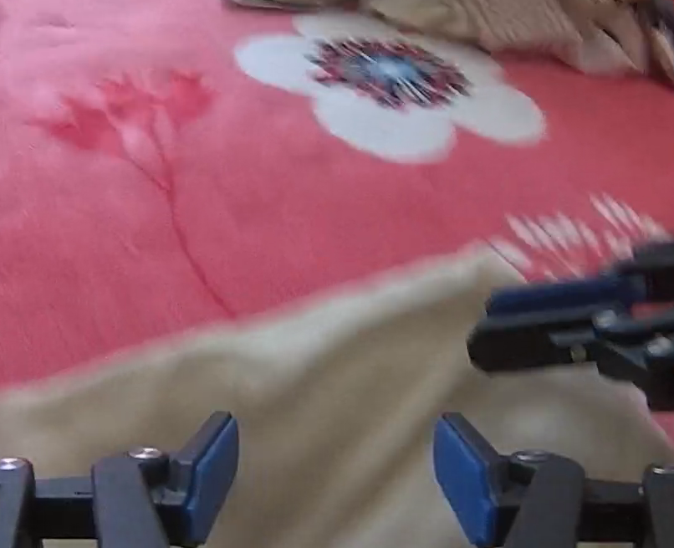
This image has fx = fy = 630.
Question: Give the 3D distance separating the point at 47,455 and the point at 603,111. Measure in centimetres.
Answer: 51.4cm

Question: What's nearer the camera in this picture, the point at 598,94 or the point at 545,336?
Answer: the point at 545,336

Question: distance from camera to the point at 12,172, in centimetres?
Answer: 30.5cm

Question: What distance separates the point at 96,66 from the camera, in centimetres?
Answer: 41.1cm

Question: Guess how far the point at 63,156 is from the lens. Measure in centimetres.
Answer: 32.4cm

